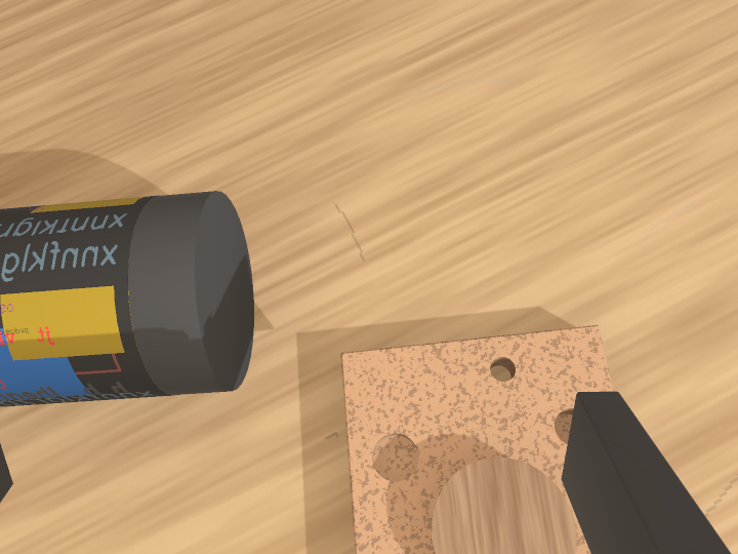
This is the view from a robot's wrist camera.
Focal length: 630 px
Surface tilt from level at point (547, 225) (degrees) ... 0°
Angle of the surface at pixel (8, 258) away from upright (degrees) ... 88°
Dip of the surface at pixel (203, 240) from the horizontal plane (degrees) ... 90°
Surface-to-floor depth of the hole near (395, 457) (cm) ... 0.3 centimetres
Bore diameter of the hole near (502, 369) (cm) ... 0.7 centimetres
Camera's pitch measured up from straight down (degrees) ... 22°
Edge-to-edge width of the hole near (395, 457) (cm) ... 1.2 centimetres
